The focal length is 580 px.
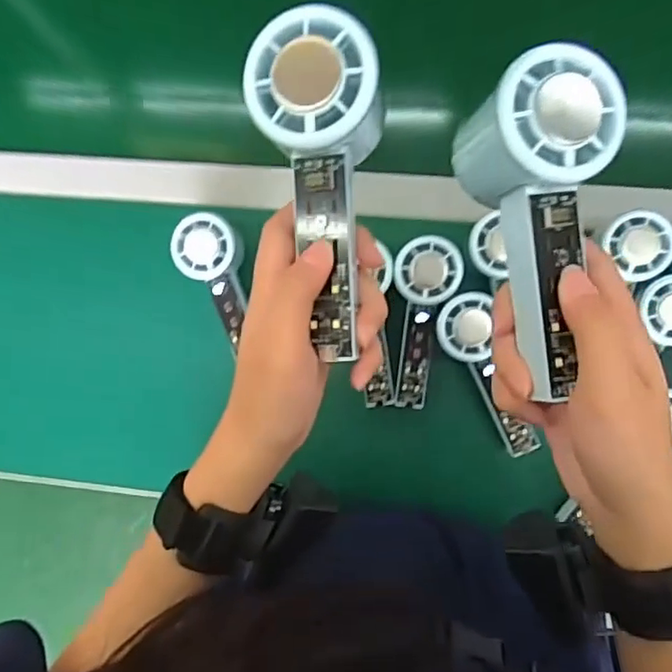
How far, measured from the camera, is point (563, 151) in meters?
0.25

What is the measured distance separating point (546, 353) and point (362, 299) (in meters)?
0.09

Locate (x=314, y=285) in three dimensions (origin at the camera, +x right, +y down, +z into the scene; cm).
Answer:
(-0.9, -2.2, 25.6)

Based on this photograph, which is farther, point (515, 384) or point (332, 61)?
point (515, 384)

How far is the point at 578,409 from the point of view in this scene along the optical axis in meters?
0.25

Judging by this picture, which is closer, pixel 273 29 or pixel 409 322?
pixel 273 29

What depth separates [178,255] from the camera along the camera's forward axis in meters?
0.53

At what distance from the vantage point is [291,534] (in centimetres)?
30.9

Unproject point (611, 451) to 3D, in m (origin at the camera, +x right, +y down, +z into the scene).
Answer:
(0.116, 0.049, 0.246)

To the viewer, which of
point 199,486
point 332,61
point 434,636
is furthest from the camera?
point 434,636

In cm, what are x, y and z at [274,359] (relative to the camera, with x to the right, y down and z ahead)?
(-2.7, 1.1, 25.2)

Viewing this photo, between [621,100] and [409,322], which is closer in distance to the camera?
[621,100]

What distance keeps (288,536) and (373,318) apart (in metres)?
0.13

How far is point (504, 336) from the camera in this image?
29.2 centimetres

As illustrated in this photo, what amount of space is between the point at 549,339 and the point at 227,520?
17.7 centimetres

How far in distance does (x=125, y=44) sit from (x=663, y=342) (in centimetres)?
98.7

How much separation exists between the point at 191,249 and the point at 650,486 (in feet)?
1.35

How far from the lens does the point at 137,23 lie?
102.1 centimetres

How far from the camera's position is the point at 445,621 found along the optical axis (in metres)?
0.34

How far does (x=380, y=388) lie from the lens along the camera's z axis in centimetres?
53.0

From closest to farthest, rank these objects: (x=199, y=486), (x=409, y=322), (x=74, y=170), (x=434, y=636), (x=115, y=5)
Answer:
(x=199, y=486) → (x=434, y=636) → (x=409, y=322) → (x=74, y=170) → (x=115, y=5)

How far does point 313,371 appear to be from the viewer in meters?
0.27

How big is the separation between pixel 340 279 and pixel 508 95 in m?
0.10
